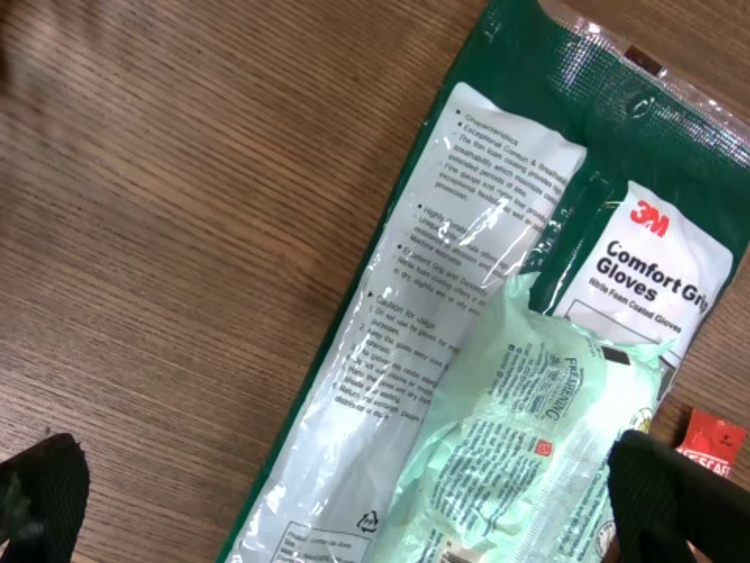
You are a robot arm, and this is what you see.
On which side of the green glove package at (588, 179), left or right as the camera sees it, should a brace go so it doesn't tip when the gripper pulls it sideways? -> left
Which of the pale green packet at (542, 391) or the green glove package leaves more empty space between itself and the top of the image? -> the pale green packet
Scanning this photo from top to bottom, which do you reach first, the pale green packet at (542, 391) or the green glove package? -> the green glove package
